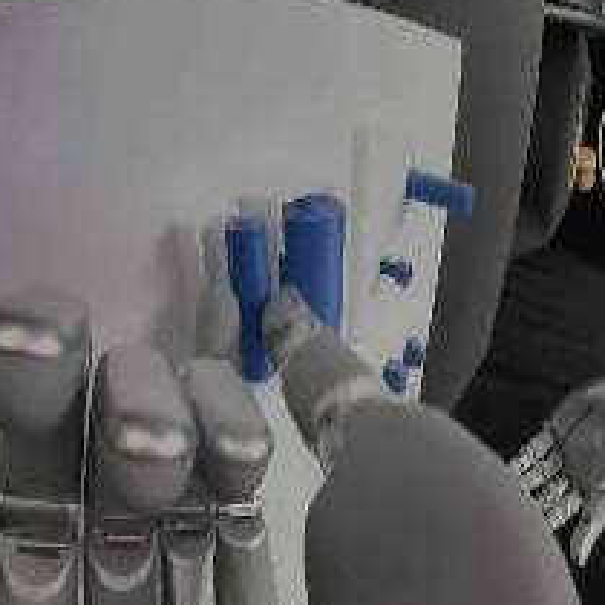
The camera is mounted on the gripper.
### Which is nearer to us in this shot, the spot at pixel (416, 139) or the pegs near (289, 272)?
pegs near (289, 272)

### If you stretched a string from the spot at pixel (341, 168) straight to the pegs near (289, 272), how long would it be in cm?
7.1

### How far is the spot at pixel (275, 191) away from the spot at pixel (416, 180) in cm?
12.2

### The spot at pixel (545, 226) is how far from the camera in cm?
127.3

